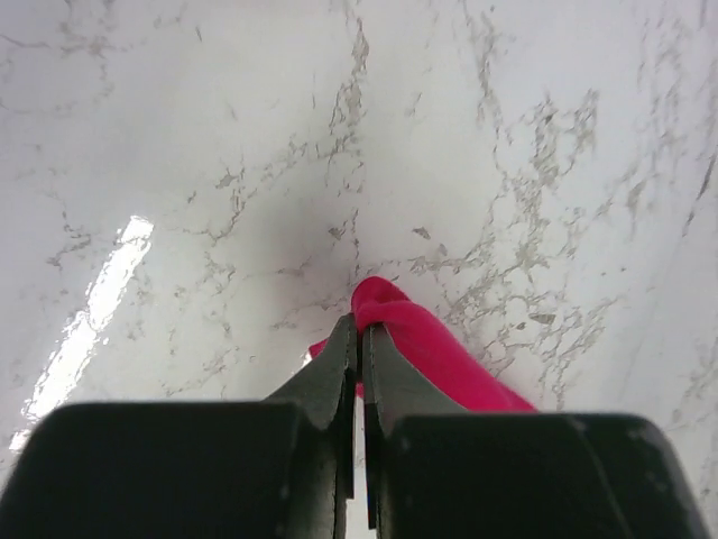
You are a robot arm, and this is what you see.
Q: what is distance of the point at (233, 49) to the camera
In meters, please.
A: 0.254 meters
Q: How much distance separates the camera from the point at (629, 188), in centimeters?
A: 37.0 centimeters
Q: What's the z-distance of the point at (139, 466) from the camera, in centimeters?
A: 3.1 centimeters
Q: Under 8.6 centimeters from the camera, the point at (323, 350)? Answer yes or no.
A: No
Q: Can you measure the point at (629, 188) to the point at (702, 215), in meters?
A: 0.098 meters
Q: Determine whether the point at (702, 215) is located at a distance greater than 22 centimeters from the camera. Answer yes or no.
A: Yes
